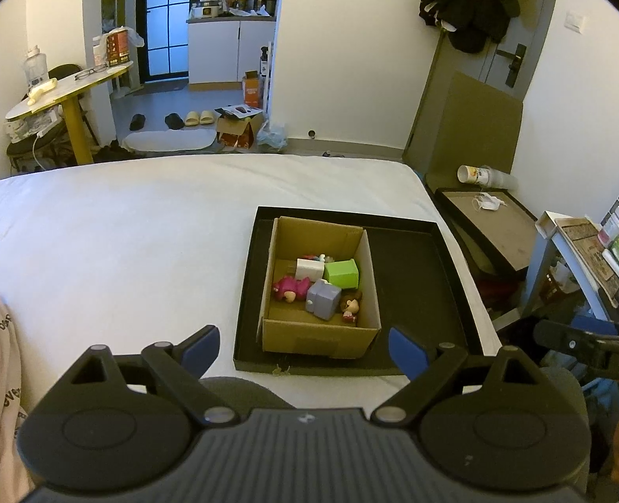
(1) How far is the open cardboard box near (x=321, y=334) from where the picture was taken? Give it in centimetres.
Solution: 35.0 cm
(2) How far back from the spot at pixel (x=343, y=382) is the spot at pixel (x=134, y=242) along the optical axis? Give it in centimetres.
Solution: 11.9 cm
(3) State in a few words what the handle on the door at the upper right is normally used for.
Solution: Opening and closing the door
(4) Looking at this photo, would you say the spot at pixel (x=138, y=68) is nearer to the camera than the black tray near (x=412, y=307)? Reply YES or NO.
Solution: NO
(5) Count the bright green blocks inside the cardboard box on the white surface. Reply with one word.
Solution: One
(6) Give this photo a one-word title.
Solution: Toybox
